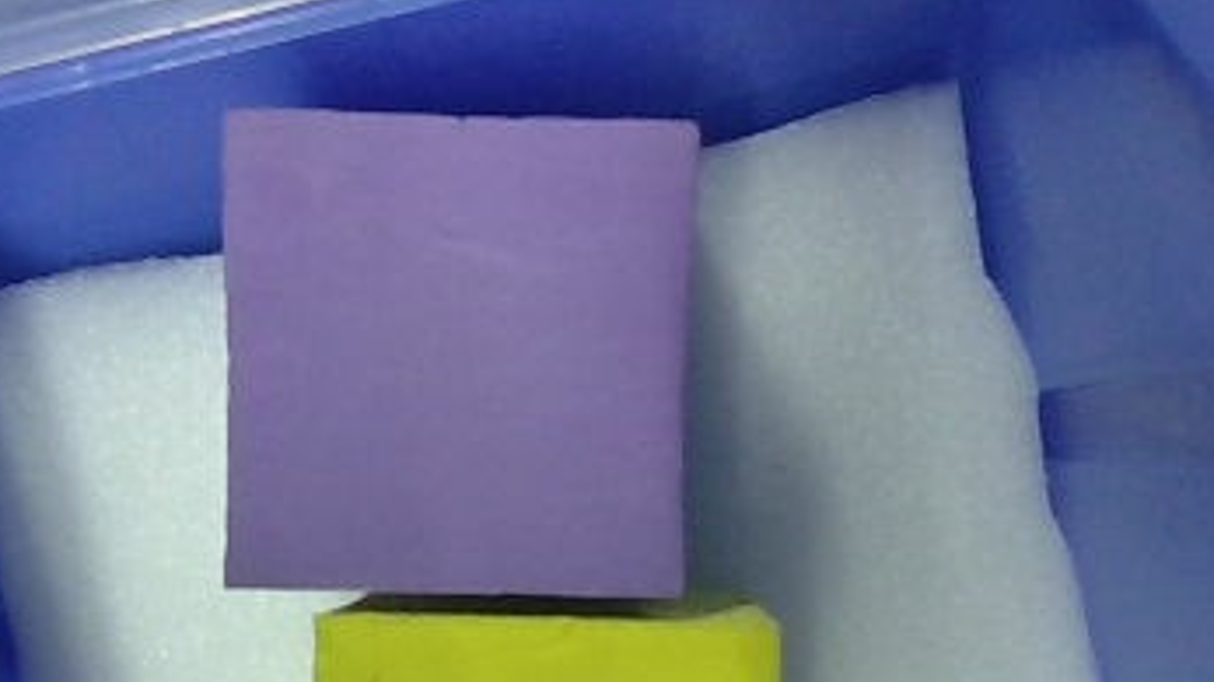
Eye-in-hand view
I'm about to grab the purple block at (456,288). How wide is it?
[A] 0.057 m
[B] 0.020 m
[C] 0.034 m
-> [A]
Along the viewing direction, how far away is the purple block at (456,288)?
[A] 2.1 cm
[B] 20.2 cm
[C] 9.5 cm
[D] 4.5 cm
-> [B]
